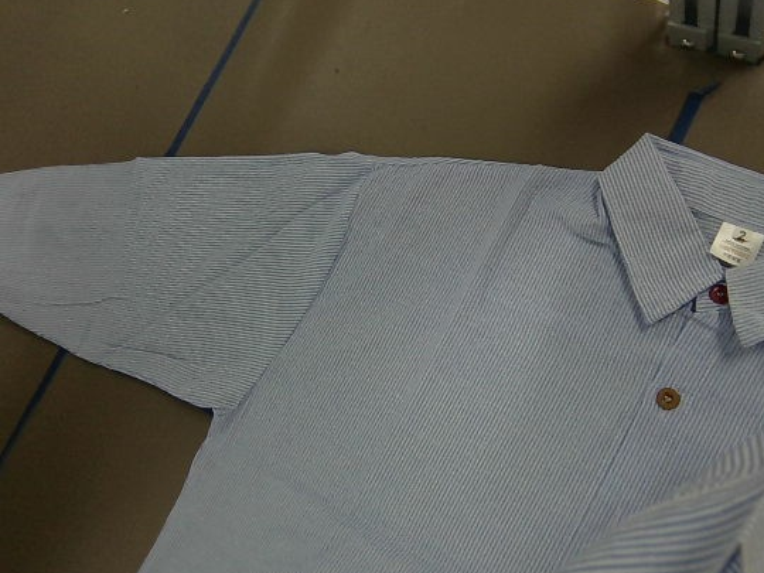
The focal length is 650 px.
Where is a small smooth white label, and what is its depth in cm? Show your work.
Location: (737, 245)
Endpoints: (718, 235), (756, 254)
Span in the image = sqrt((756 - 718)^2 + (254 - 235)^2) = 42 px
Actual span ≈ 2.5 cm
Distance = focal length * actual span / span in the image = 650 * 2.5 / 42 = 38.7 cm
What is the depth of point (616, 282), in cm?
42.1
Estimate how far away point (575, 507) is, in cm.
39.3
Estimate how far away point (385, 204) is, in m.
0.49
